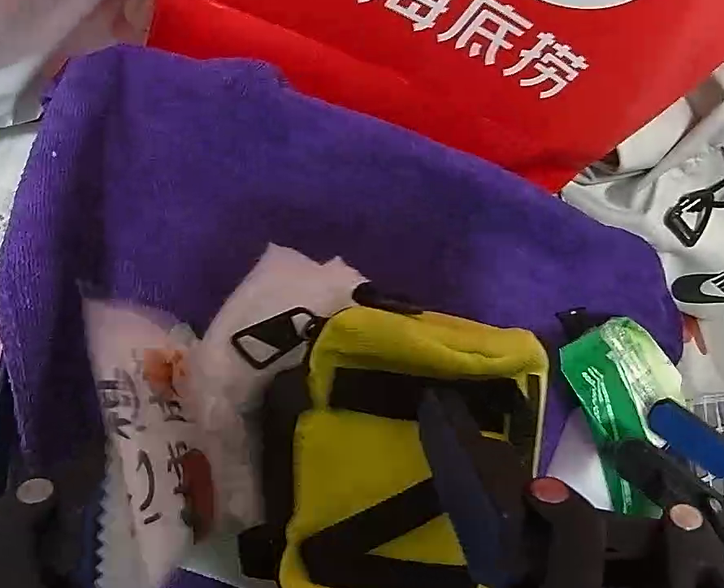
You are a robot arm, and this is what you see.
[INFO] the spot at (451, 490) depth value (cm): 9
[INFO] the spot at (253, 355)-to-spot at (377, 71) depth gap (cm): 5
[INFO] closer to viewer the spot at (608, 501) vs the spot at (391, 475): spot at (391, 475)
